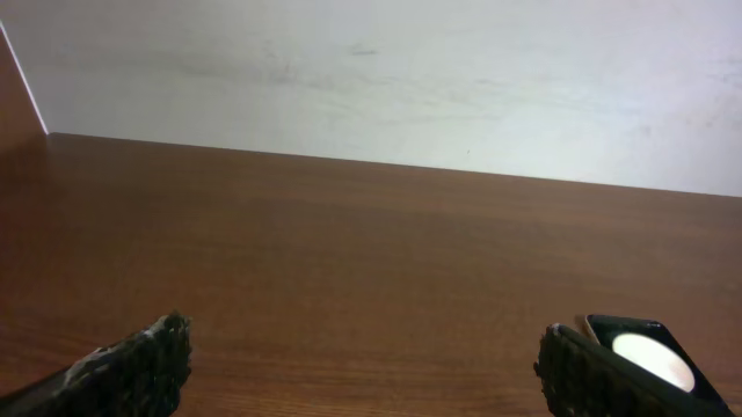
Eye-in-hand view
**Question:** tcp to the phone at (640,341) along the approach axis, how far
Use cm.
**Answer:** 16.9cm

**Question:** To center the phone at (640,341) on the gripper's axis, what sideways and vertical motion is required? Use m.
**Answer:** 0.233m to the right and 0.172m down

